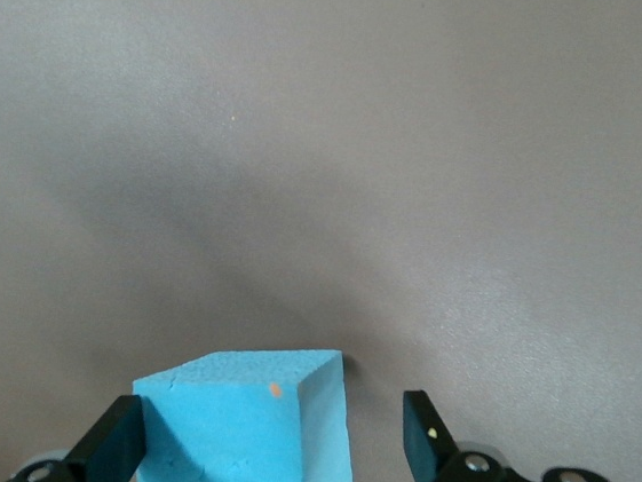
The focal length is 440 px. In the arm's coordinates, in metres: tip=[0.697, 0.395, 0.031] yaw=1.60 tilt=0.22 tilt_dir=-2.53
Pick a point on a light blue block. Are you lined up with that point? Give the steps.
Light blue block: at (239, 429)
Spot straight below the gripper: (274, 397)
Offset right in the picture ≈ -0.005 m
Offset up in the picture ≈ -0.001 m
Picture right, in the arm's axes = (cos(yaw), sin(yaw)) = (cos(1.60), sin(1.60)) = (-0.029, 1.000)
Picture up, in the arm's axes = (-sin(yaw), cos(yaw)) = (-1.000, -0.029)
Move = offset right · picture right + offset up · picture up = -0.005 · (-0.029, 1.000) + (-0.001) · (-1.000, -0.029) = (0.001, -0.005) m
Target = tip + move = (0.697, 0.395) + (0.001, -0.005) = (0.698, 0.390) m
Distance to move = √(0.001² + (-0.005)²) = 0.005 m
Lined up (within 0.02 m)? 0.005 < 0.02, so yes
